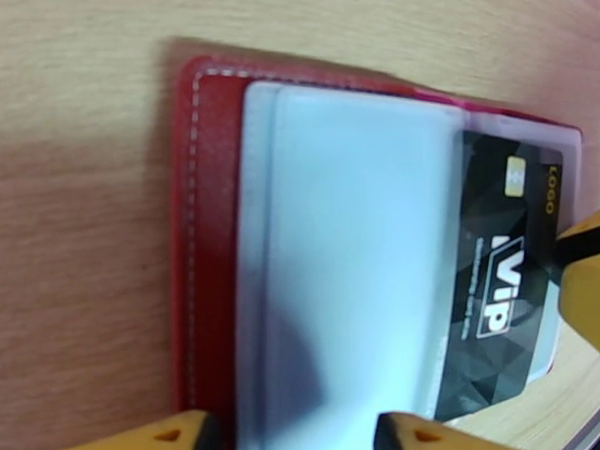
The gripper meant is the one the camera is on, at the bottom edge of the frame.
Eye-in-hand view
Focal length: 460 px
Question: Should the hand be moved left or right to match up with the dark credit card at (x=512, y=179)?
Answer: Right

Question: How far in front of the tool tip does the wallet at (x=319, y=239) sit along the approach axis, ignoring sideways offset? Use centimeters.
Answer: 2.1 centimeters

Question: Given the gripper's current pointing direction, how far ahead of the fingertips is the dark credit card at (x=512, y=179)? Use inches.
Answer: 2.1 inches

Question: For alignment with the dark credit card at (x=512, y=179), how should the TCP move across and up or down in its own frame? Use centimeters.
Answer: Right: 6.3 centimeters; up: 3.5 centimeters

